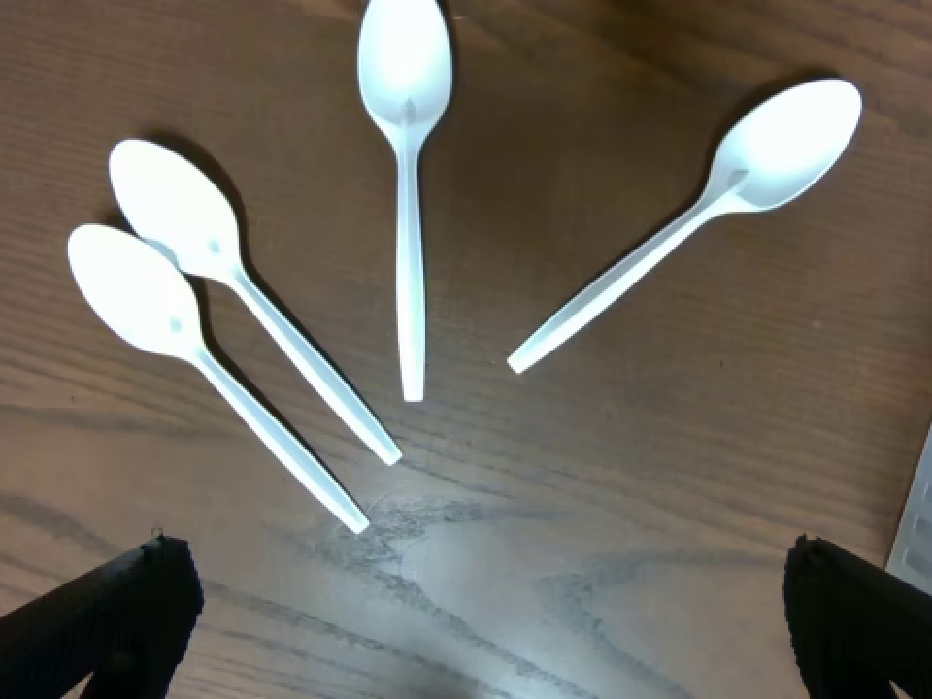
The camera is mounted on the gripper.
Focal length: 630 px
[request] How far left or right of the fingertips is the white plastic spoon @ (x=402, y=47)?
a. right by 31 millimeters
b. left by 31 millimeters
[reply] b
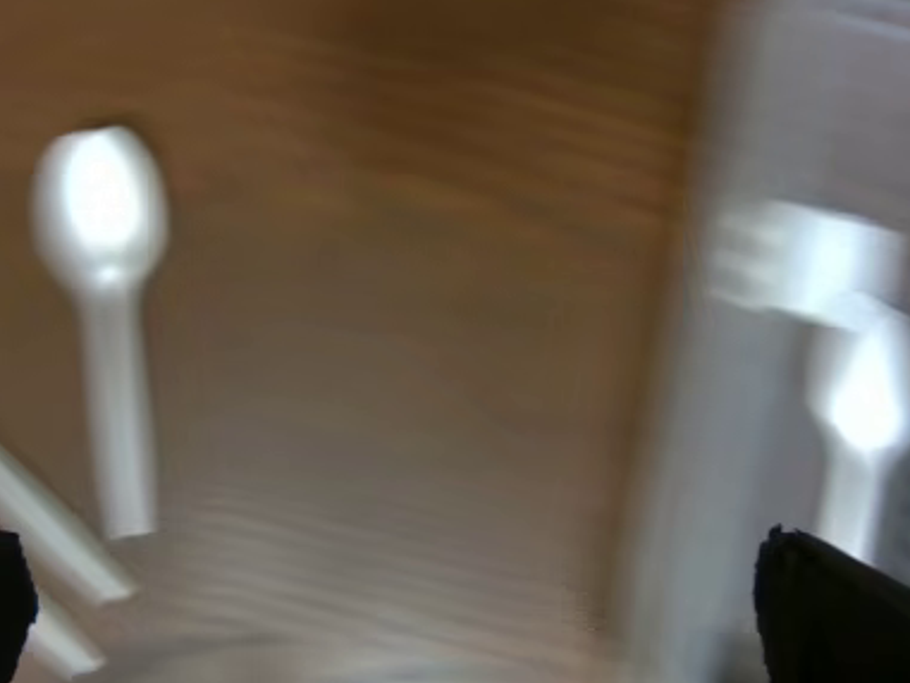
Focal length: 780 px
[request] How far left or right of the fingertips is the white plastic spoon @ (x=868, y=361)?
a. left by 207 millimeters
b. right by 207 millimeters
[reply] b
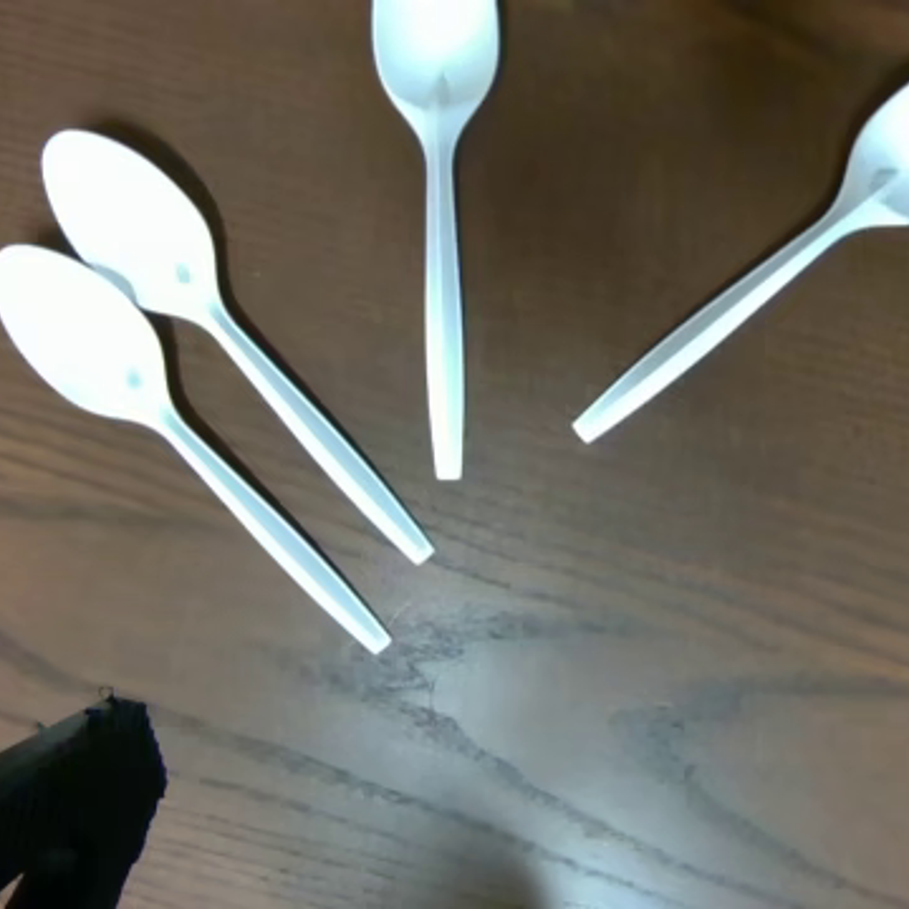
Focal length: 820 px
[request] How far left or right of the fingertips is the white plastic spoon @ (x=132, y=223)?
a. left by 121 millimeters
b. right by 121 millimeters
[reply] a
